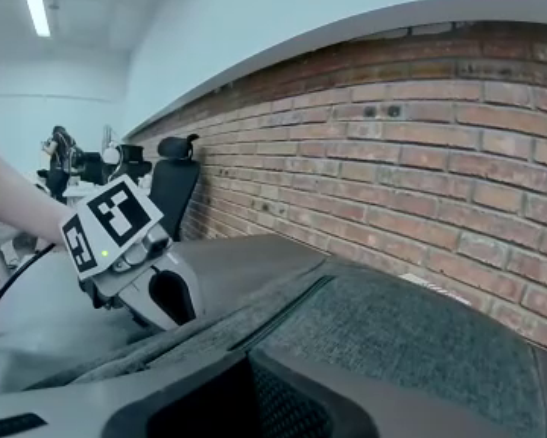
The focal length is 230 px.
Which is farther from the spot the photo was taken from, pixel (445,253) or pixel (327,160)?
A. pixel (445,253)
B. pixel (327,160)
B. pixel (327,160)

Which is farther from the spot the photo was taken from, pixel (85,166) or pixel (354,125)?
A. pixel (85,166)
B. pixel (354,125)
A. pixel (85,166)

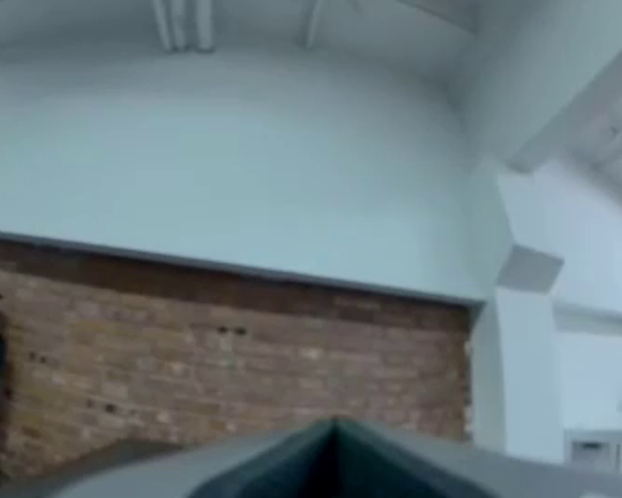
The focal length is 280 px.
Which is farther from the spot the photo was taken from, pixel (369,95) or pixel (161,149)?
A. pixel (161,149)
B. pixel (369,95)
B. pixel (369,95)

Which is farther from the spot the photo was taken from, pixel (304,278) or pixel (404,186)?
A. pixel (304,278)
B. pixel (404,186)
B. pixel (404,186)

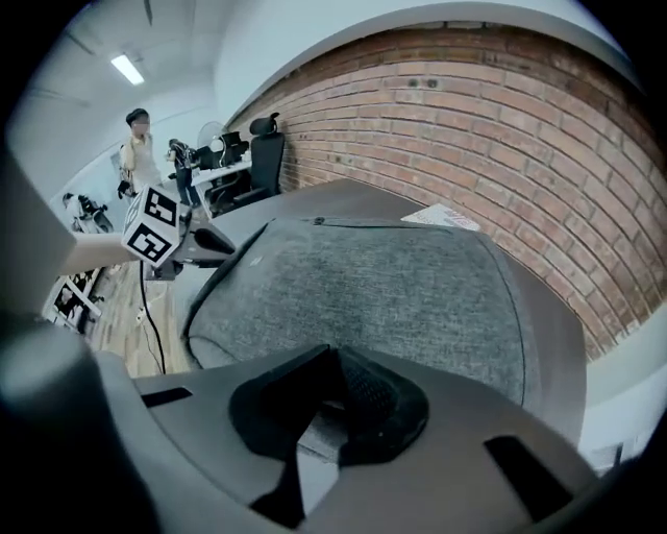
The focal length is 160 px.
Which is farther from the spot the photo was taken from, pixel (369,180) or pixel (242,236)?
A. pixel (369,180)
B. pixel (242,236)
A. pixel (369,180)

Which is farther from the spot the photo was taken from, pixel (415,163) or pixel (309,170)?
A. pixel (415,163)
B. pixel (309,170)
B. pixel (309,170)

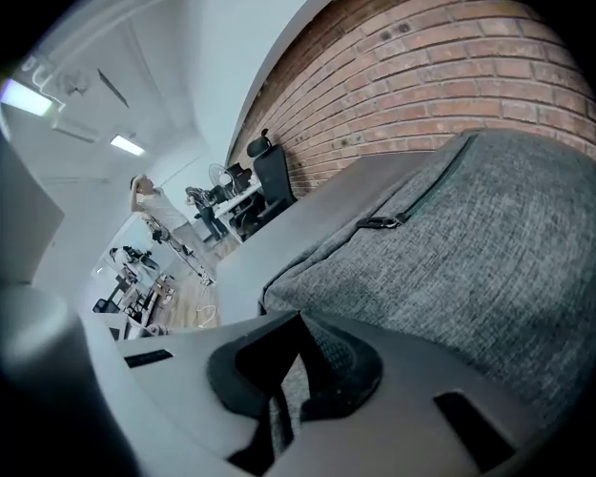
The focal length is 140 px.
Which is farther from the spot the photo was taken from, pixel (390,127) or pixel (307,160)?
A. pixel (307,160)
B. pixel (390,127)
A. pixel (307,160)

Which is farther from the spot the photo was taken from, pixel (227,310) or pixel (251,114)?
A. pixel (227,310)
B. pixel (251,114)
B. pixel (251,114)

